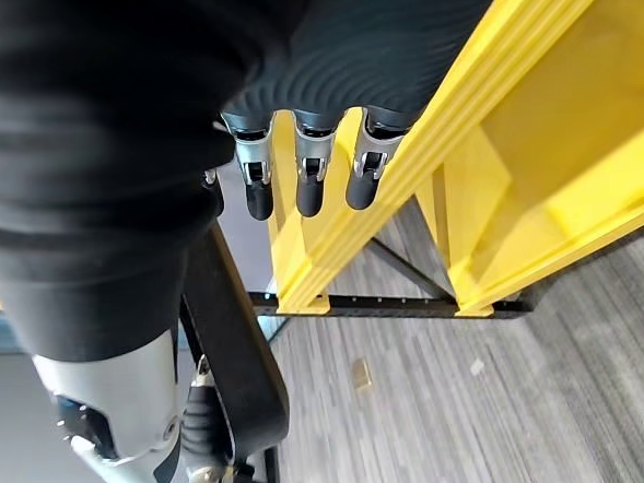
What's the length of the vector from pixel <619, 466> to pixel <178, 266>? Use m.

approx. 0.867 meters

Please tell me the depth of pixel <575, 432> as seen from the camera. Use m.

approx. 0.674 meters

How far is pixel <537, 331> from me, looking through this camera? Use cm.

approx. 76.2 centimeters

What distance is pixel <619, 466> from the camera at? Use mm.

approx. 608 millimeters

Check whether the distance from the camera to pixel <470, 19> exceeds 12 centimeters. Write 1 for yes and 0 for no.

0

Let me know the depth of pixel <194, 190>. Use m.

approx. 0.064 meters

